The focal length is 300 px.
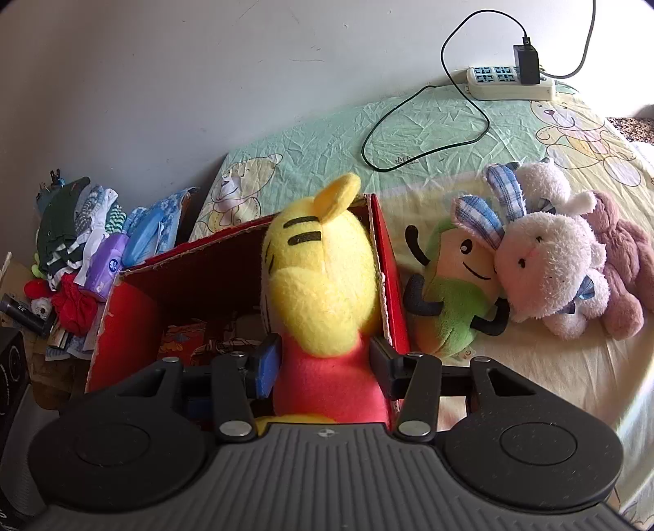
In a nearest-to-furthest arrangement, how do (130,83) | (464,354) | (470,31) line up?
(464,354)
(470,31)
(130,83)

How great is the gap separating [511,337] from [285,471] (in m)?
0.245

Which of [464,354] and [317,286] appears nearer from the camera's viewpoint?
[317,286]

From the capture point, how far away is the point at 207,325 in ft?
0.995

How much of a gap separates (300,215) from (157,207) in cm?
65.6

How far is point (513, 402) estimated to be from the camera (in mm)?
59

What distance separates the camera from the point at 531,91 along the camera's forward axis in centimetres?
35.2

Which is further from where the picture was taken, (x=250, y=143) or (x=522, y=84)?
(x=250, y=143)

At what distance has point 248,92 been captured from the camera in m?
0.510

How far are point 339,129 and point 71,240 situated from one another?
656mm

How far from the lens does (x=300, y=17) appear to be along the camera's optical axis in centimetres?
38.3

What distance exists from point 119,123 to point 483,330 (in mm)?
803

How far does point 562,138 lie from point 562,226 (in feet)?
0.929

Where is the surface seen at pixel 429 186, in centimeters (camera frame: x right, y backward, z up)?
(12.7, -35.2, 10.6)

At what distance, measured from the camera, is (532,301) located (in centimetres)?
17.1

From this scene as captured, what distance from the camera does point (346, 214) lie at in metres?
0.158

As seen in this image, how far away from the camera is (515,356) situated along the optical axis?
0.707ft

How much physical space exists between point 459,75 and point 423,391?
593mm

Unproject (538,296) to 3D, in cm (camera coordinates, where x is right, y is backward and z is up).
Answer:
(14.0, -16.6, -1.6)

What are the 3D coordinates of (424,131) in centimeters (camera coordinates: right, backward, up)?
(15.0, -41.5, 21.7)

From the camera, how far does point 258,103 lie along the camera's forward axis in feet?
1.740

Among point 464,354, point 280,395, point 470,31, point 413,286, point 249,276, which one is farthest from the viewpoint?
point 470,31

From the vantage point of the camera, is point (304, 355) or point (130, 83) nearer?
point (304, 355)
